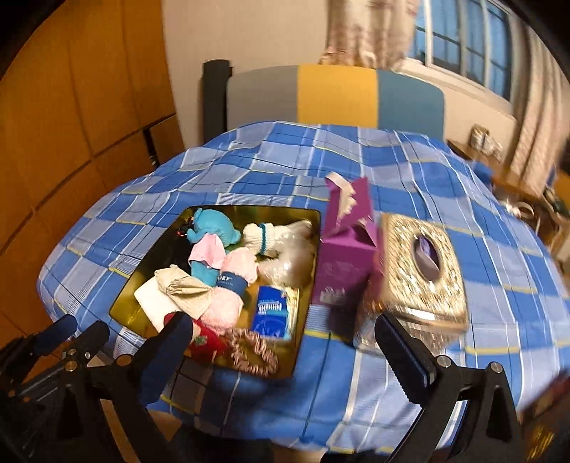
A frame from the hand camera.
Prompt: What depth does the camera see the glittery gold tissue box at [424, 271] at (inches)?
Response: 8 inches

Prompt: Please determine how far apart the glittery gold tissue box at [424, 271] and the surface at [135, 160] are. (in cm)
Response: 134 centimeters

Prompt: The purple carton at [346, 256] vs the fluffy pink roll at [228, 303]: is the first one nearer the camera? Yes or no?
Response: yes

